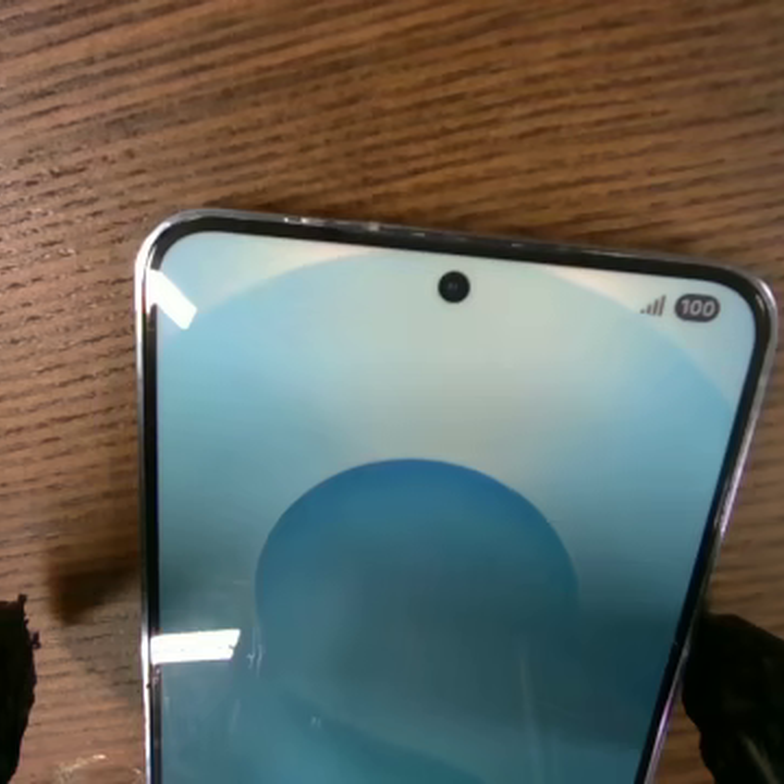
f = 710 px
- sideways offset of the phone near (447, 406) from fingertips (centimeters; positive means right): 1.0
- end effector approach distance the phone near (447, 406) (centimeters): 0.6
